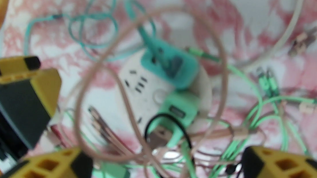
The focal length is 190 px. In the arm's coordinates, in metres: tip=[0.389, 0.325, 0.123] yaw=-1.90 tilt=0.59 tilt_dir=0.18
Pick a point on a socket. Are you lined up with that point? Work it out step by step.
Socket: at (135, 90)
Spot straight below the gripper: (187, 139)
Offset right in the image ≈ -0.064 m
Offset up in the image ≈ 0.030 m
Image right, in the arm's axes = (cos(yaw), sin(yaw)) = (cos(-1.90), sin(-1.90)) = (-0.323, -0.946)
Image up, in the arm's axes = (-sin(yaw), cos(yaw)) = (0.946, -0.323)
Move = offset right × image right + offset up × image up = -0.064 × (-0.323, -0.946) + 0.030 × (0.946, -0.323) = (0.049, 0.051) m
Goal = tip + move = (0.389, 0.325) + (0.049, 0.051) = (0.438, 0.376) m
Distance to move = √(0.049² + 0.051²) = 0.071 m
Lined up (within 0.02 m)? 0.071 ≥ 0.02, so no
